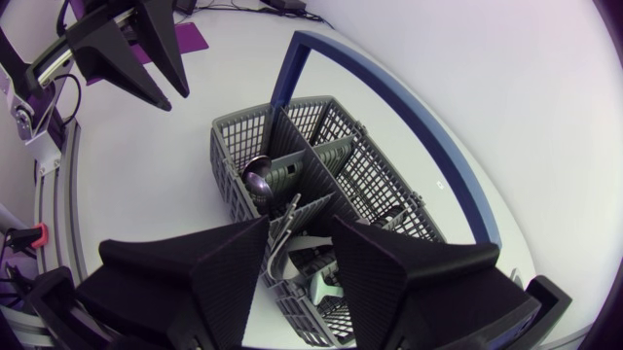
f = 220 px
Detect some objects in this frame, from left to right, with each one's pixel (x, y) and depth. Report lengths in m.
purple mat: [189, 38]; 0.504 m
gray utensil: [261, 165]; 0.174 m
gray plastic cutlery basket: [318, 152]; 0.231 m

